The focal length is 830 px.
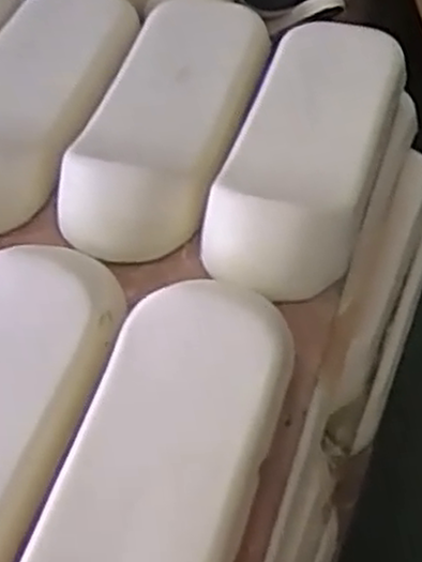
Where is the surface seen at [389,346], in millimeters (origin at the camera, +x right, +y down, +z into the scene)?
(222, 82, 1031)

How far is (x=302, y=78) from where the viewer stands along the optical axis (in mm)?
1022

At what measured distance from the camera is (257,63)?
1069 millimetres

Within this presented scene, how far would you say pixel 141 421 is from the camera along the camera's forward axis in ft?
2.556

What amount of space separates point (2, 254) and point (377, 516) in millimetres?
791

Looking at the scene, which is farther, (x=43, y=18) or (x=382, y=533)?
(x=382, y=533)

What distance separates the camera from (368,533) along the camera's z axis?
1.300 meters

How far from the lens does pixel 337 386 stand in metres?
0.919

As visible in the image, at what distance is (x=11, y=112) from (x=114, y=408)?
408 millimetres

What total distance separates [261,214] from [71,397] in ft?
0.874

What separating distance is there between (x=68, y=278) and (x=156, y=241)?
11.9 cm

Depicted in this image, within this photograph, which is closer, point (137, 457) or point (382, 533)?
point (137, 457)

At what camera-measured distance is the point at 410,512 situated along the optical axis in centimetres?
133.8

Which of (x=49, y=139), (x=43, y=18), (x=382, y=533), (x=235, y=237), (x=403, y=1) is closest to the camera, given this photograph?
(x=235, y=237)

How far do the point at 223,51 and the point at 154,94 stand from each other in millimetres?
132

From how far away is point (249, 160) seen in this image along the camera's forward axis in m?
0.916

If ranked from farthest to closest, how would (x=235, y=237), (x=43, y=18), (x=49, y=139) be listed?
(x=43, y=18) > (x=49, y=139) > (x=235, y=237)

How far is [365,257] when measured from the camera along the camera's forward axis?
3.242ft

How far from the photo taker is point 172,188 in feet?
2.928

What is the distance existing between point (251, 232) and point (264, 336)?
0.453 feet

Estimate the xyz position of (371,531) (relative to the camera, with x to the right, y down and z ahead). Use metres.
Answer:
(0.253, 0.396, 1.302)

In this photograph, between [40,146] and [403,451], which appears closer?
[40,146]

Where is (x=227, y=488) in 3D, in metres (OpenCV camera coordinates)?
(0.015, 0.189, 0.755)
